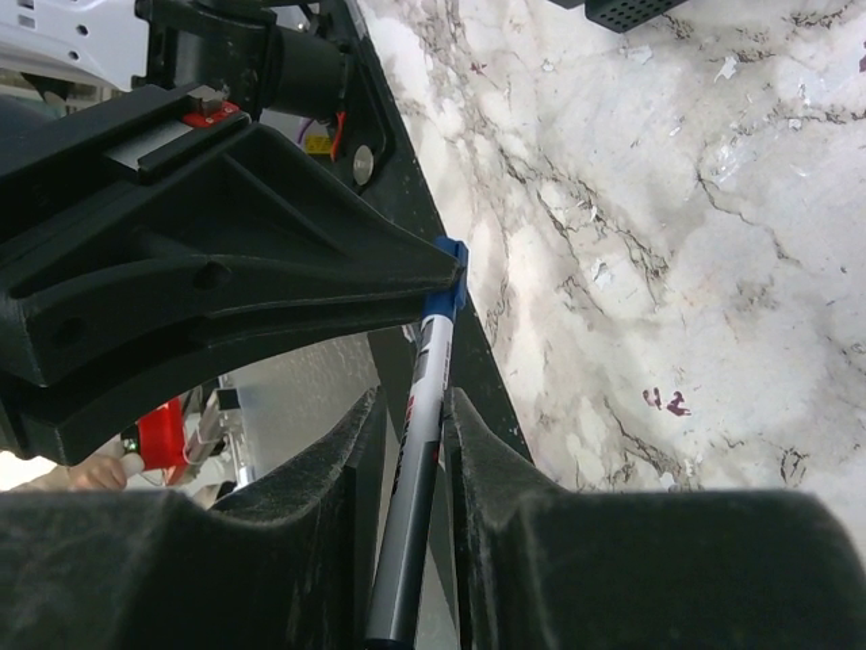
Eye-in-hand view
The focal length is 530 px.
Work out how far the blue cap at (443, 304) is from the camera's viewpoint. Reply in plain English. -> From where the picture was taken, the blue cap at (443, 304) is about 17.1 cm away.
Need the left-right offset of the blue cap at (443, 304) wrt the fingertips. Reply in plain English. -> Lining my fingers up with the blue cap at (443, 304) takes a sideways move of 0.8 cm to the right.
